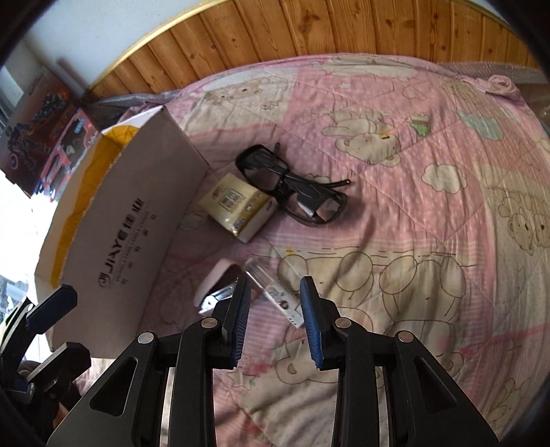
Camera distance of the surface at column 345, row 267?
roughly 17.9 cm
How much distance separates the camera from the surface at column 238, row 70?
roughly 40.8 cm
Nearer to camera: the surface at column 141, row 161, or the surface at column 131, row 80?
the surface at column 141, row 161
